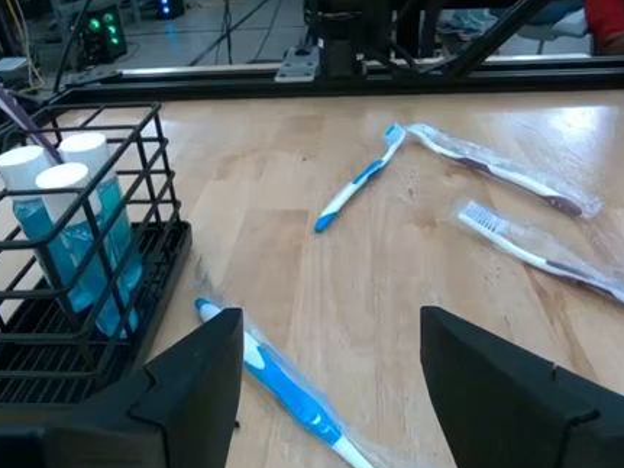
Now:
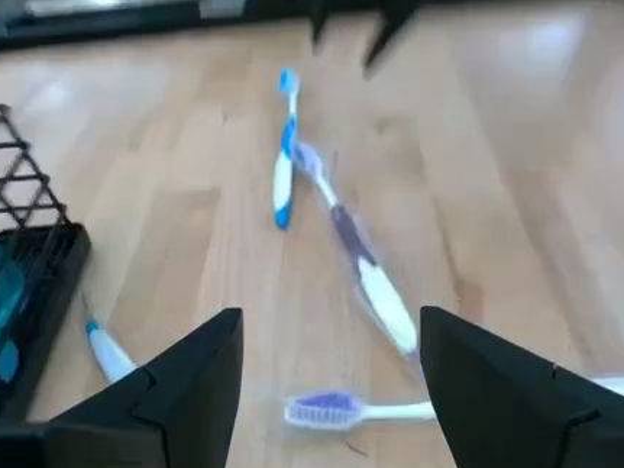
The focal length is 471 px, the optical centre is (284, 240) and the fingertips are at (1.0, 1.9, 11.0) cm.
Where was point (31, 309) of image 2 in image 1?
[150, 284]
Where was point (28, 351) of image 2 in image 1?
[149, 315]
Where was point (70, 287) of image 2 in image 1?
[179, 272]
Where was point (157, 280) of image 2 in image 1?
[256, 272]
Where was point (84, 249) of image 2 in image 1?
[189, 244]
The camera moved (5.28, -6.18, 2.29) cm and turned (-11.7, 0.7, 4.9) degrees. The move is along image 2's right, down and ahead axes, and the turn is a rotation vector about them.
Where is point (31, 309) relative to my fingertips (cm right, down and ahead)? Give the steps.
In image 1: (150, 284)
Lens distortion: small
Corrected for the turn = (150, 284) rotated by (11.7, -0.7, -4.9) degrees = (144, 199)
Parallax in x = 144 - 31 = 113 px
Pixels from centre = 144 - 284 = -140 px
Depth = (focal length × move right - pixels from centre × move ahead) / parallax = (471 × 5.28 - (-140) × 2.29) / 113 = (2486.88 - (-320.6)) / 113 = 2807.48 / 113 = 24.8 cm
Right of the camera ≈ -13.5 cm
Down from the camera ≈ 3.7 cm
From the fingertips = (right, down, depth) - fingertips = (-13.5, 3.7, 24.8) - (1.0, 1.9, 11.0) = (-14.5, 1.8, 13.8) cm
If I closed now, would that point be between the fingertips? no
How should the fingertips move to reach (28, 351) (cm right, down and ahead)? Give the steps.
In image 1: (149, 315)
Lens distortion: small
Corrected for the turn = (149, 315) rotated by (11.7, -0.7, -4.9) degrees = (147, 230)
Parallax in y = 230 - 351 = -121 px
Pixels from centre = 230 - 240 = -10 px
Depth = (focal length × move down - pixels from centre × move ahead) / parallax = (471 × (-6.18) - (-10) × 2.29) / (-121) = (-2910.78 - (-22.9)) / (-121) = -2887.88 / (-121) = 23.9 cm
Right of the camera ≈ -13.2 cm
Down from the camera ≈ 5.7 cm
From the fingertips = (right, down, depth) - fingertips = (-13.2, 5.7, 23.9) - (1.0, 1.9, 11.0) = (-14.2, 3.8, 12.9) cm
If I closed now, would that point be between the fingertips? no
